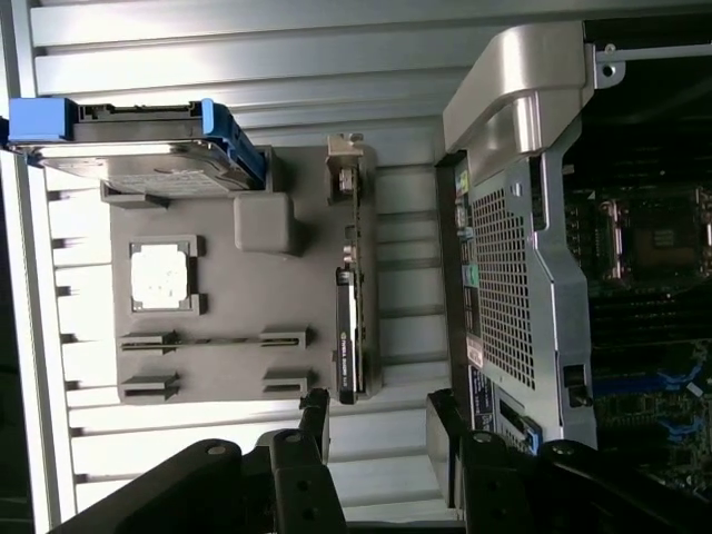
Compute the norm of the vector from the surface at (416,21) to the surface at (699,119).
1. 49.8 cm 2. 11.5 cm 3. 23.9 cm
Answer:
3. 23.9 cm
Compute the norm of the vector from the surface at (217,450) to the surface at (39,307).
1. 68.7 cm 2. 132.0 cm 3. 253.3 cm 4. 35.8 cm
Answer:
4. 35.8 cm
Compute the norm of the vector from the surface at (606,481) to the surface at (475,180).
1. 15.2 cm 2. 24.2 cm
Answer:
2. 24.2 cm
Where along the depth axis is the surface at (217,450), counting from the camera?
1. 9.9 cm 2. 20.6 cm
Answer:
1. 9.9 cm
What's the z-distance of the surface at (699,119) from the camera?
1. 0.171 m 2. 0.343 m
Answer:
2. 0.343 m
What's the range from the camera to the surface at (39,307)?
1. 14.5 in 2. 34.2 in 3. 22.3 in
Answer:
1. 14.5 in
